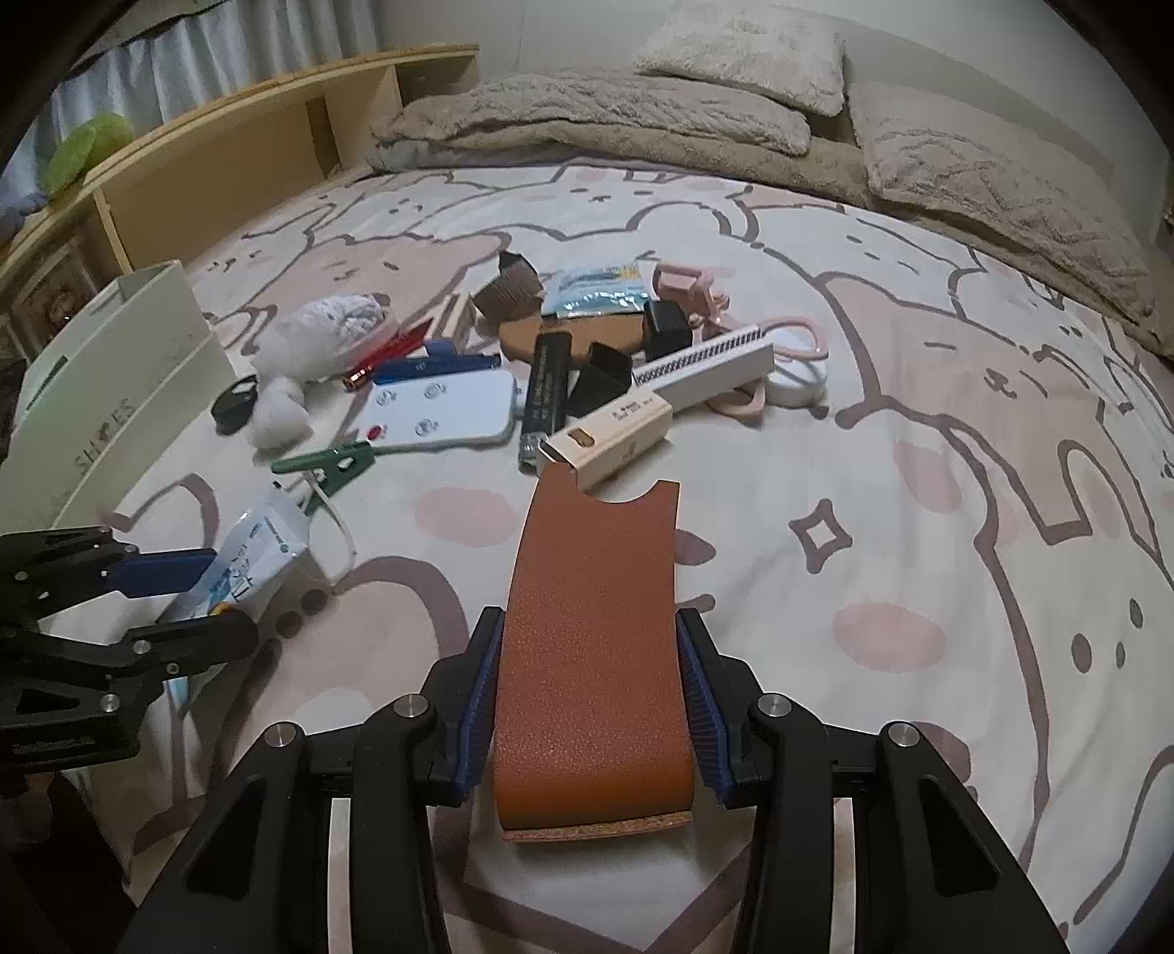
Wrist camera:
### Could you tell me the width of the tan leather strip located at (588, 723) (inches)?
1.7 inches

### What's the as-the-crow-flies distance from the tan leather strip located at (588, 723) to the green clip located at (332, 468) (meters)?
0.170 meters

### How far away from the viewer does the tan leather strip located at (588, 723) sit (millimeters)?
93 millimeters

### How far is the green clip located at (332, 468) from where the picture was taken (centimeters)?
19.0 centimeters

